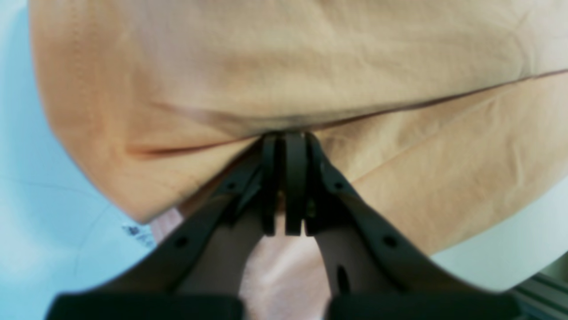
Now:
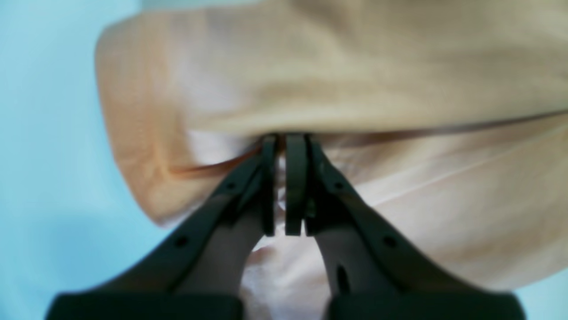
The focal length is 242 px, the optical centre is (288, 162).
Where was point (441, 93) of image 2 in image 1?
[295, 20]
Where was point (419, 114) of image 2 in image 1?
[272, 37]
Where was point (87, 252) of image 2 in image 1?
out of view
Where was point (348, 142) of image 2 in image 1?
[191, 58]
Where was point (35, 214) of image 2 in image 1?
out of view
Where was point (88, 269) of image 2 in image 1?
out of view
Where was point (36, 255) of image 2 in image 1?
out of view
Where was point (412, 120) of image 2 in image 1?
[264, 42]
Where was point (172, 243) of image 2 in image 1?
on the gripper
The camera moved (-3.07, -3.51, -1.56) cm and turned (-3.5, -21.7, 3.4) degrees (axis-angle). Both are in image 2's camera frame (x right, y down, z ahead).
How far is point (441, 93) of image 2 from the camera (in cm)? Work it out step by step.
In image 1: (295, 20)
Lens distortion: small
Corrected for the turn = (295, 20) rotated by (3.5, 21.7, -3.4) degrees = (384, -17)
Shift in y = -17 − 93 = -110 px
Pixels from centre = -17 − 162 = -179 px
Depth = (focal length × move down − pixels from centre × move ahead) / shift = (242 × (-3.51) − (-179) × (-1.56)) / (-110) = (-849.42 − 279.24) / (-110) = -1128.66 / (-110) = 10.3 cm
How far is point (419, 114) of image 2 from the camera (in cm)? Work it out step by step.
In image 1: (272, 37)
Lens distortion: small
Corrected for the turn = (272, 37) rotated by (3.5, 21.7, -3.4) degrees = (359, 10)
Shift in y = 10 − 114 = -104 px
Pixels from centre = 10 − 162 = -152 px
Depth = (focal length × move down − pixels from centre × move ahead) / shift = (242 × (-3.51) − (-152) × (-1.56)) / (-104) = (-849.42 − 237.12) / (-104) = -1086.54 / (-104) = 10.4 cm
